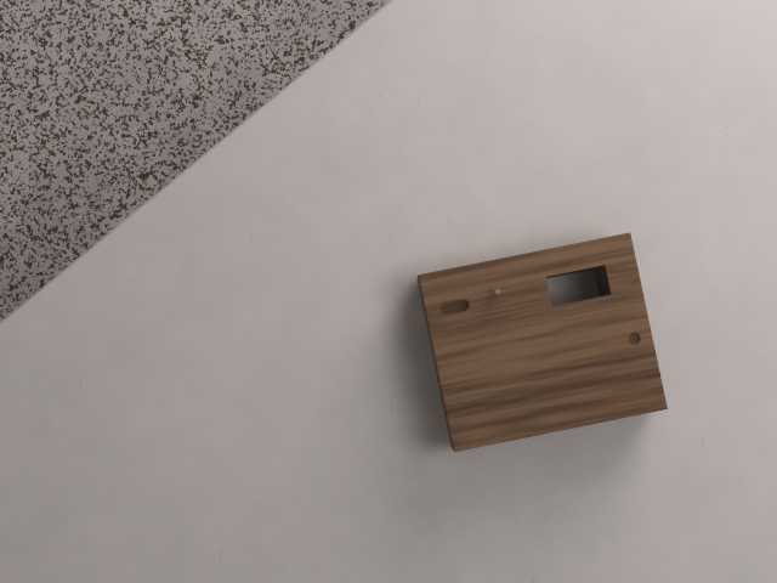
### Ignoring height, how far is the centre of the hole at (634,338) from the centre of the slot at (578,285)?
5 centimeters

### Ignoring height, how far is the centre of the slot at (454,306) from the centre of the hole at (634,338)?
12 centimeters

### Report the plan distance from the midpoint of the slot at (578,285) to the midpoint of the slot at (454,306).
9 centimeters

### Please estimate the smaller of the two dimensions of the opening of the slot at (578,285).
2 centimeters

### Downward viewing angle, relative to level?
87°

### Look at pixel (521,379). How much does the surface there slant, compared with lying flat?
0°

